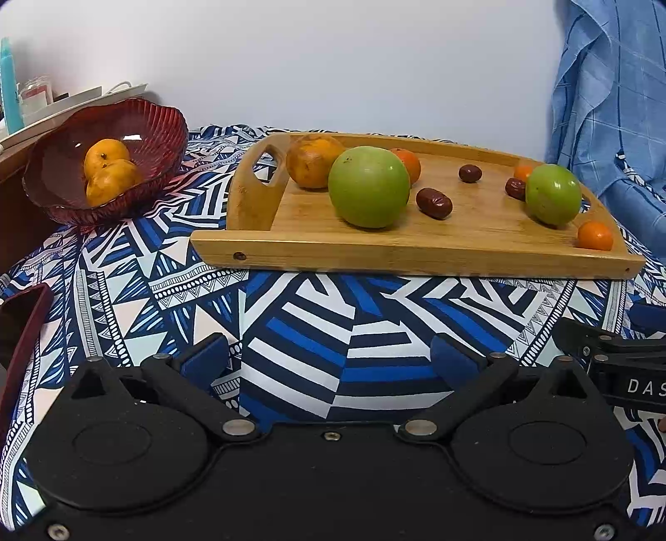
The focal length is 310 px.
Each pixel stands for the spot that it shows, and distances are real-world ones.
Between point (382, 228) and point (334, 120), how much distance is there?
0.472 meters

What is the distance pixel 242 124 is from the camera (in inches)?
23.70

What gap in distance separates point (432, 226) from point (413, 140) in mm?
198

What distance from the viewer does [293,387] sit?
13.8cm

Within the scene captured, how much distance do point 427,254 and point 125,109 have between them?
1.400ft

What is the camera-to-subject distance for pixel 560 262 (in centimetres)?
18.1

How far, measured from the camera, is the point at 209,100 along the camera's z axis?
568 mm

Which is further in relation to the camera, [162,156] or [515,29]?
[515,29]

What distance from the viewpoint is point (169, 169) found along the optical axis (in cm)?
29.2

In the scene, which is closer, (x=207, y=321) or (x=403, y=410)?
(x=403, y=410)

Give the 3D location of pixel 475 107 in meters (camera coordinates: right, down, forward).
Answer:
(0.322, -0.342, 0.573)

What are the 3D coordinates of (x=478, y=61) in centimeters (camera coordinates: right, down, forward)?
(31.5, -42.7, 50.9)

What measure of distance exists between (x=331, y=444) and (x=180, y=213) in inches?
10.52

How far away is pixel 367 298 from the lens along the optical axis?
0.587ft

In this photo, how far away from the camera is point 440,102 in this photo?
0.573 m

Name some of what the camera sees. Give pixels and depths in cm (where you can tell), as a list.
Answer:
- wooden tray (416, 254): 18.1 cm
- dark red phone (21, 329)
- red glass bowl (137, 137)

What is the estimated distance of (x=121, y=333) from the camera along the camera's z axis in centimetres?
15.5

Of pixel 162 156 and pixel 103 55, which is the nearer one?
pixel 162 156
